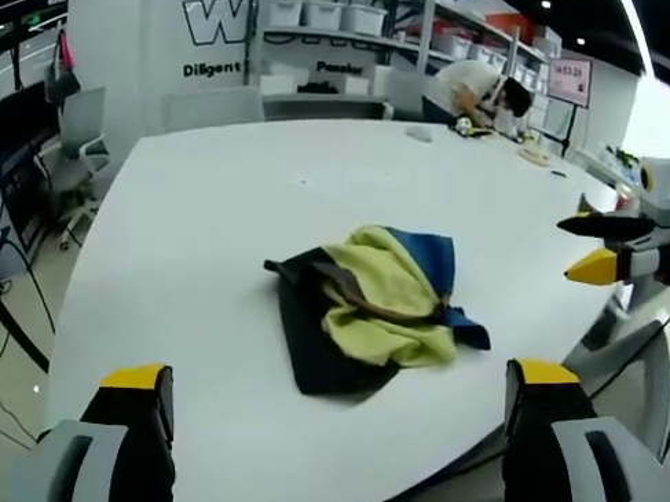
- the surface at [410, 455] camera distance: 0.222 metres
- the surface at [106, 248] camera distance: 0.398 metres
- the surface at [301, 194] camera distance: 0.600 metres
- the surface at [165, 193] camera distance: 0.559 metres
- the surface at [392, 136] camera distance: 1.061 metres
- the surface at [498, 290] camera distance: 0.416 metres
